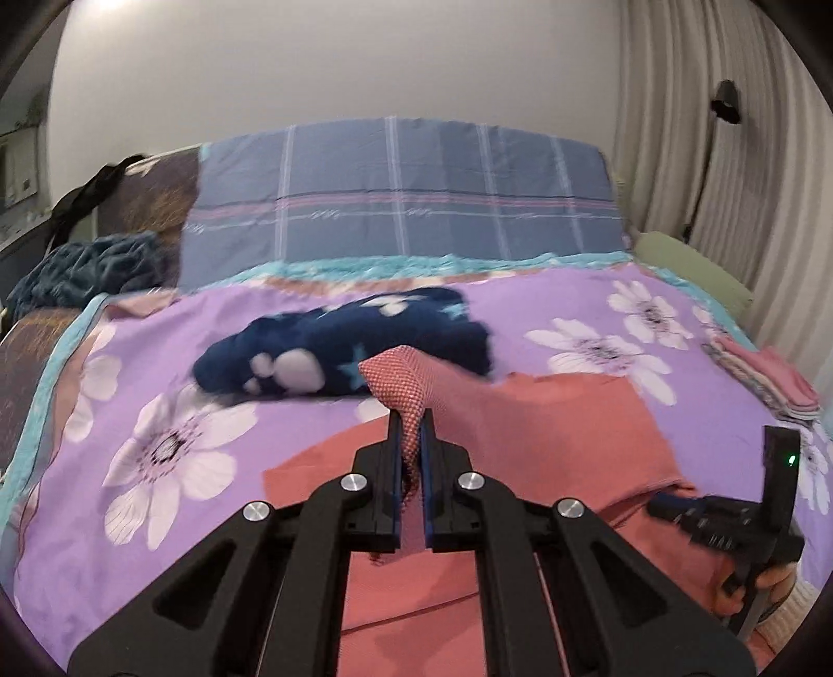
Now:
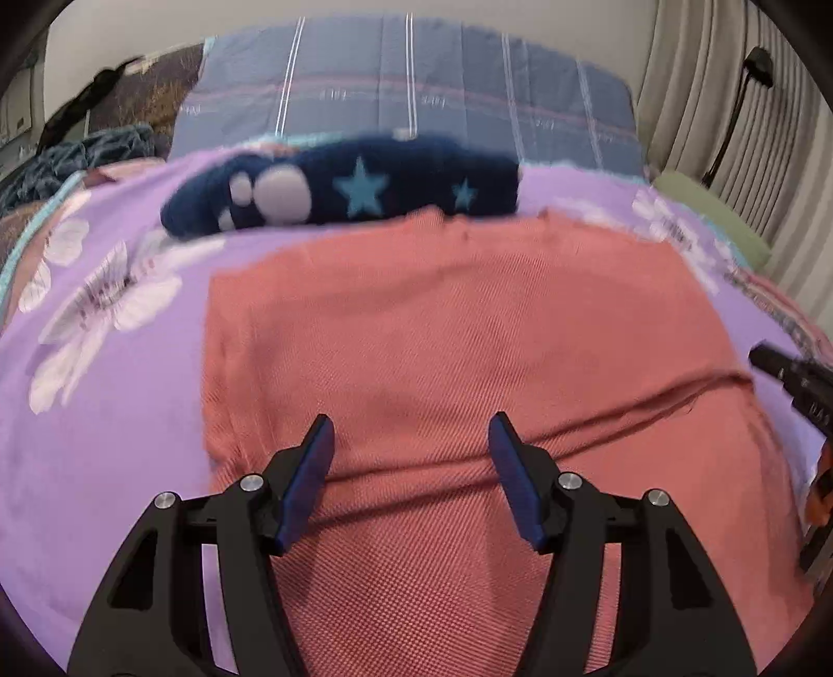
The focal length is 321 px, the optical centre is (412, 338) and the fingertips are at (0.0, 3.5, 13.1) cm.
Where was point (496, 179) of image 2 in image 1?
[469, 350]
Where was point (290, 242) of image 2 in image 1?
[314, 439]
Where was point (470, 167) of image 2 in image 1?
[447, 343]
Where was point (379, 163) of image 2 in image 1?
[374, 344]
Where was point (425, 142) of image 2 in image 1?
[410, 318]
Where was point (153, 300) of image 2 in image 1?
[215, 475]
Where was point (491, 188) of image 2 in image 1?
[466, 357]
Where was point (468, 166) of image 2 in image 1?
[445, 342]
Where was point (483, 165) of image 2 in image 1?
[457, 340]
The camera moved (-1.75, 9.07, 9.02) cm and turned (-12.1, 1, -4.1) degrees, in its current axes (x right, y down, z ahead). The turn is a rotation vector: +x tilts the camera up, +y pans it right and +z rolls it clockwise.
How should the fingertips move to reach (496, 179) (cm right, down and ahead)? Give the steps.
In image 1: (469, 350)
Lens distortion: too large to triangulate
Depth ~ 26.5 cm
Right of the camera ~ 7.8 cm
Down from the camera ~ -14.7 cm
From the fingertips = (right, down, depth) - fingertips = (7.8, -14.7, 26.5) - (0.0, 3.5, 13.1) = (7.8, -18.2, 13.4) cm
Between the fingers? no
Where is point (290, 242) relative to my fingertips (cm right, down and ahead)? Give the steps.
In image 1: (314, 439)
Lens distortion: too large to triangulate
Depth ~ 24.1 cm
Right of the camera ~ -10.0 cm
Down from the camera ~ -7.8 cm
From the fingertips = (right, down, depth) - fingertips = (-10.0, -7.8, 24.1) - (0.0, 3.5, 13.1) = (-10.0, -11.3, 11.0) cm
Between the fingers? no
